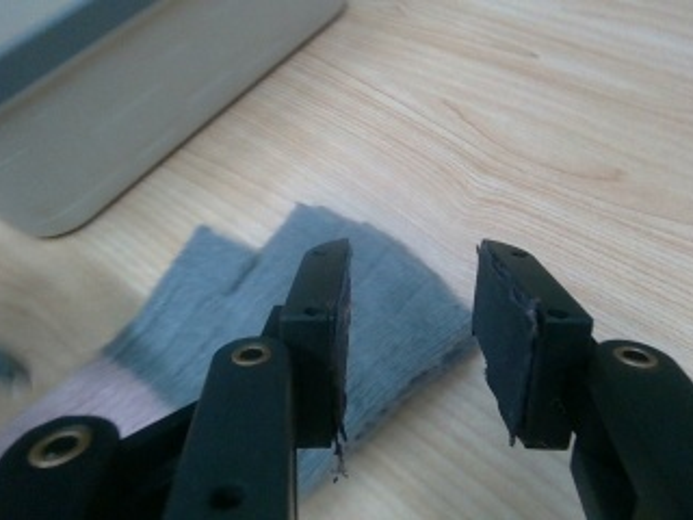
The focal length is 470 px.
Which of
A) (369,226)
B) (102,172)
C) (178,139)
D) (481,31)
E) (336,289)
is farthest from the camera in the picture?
(481,31)

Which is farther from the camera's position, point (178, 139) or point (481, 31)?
point (481, 31)

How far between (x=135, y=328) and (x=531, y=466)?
15.9 centimetres

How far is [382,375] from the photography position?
16.8cm

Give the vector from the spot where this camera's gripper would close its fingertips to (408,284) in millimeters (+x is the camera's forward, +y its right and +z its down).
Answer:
(75, 11, 3)

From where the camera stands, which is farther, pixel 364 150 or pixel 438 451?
pixel 364 150

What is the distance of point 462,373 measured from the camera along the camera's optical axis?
0.574 feet

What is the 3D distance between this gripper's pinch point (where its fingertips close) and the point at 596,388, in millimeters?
53

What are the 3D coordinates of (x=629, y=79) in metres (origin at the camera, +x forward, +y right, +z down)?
(0.240, 0.149, -0.096)

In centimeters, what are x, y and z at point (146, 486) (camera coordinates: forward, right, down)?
(6.3, -2.6, 3.0)

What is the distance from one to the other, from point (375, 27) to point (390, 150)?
110 millimetres

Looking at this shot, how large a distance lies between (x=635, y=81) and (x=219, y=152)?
0.736 feet

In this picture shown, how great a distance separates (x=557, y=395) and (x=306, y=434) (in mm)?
42

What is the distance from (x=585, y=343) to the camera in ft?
0.24

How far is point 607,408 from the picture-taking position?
0.200 ft

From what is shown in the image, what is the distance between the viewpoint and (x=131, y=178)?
24.9 cm

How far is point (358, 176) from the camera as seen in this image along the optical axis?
0.23m

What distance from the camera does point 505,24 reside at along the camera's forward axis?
28.0 cm

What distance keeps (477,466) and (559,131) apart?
0.540 feet

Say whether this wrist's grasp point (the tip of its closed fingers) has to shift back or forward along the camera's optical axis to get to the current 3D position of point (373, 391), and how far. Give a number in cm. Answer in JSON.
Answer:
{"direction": "forward", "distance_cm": 5.4}

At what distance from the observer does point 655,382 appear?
0.206 ft

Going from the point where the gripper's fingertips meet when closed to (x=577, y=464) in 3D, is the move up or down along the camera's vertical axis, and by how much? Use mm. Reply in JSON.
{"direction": "down", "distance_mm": 24}

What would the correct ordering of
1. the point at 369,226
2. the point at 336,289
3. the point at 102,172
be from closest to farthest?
the point at 336,289 < the point at 369,226 < the point at 102,172

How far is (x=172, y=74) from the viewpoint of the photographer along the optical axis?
23.5cm

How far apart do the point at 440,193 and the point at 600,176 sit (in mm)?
74

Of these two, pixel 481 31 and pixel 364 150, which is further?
pixel 481 31

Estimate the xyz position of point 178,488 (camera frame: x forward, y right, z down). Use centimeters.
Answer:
(4.9, -1.7, 2.4)
